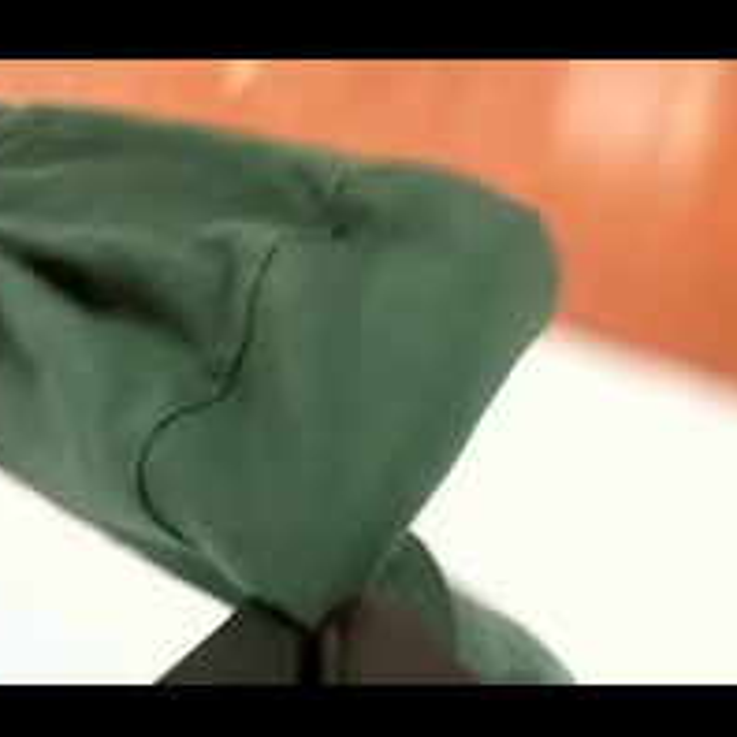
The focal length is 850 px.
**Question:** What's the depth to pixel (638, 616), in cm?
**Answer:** Estimated at 57.6 cm.

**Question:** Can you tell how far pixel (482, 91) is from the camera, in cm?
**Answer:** I'd estimate 61.3 cm.

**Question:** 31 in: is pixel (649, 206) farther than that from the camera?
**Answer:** No

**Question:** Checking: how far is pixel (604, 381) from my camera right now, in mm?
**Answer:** Estimated at 623 mm.

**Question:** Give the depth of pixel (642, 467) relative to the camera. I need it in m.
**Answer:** About 0.604 m.

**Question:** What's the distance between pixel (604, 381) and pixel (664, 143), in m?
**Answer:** Straight line: 0.163 m.

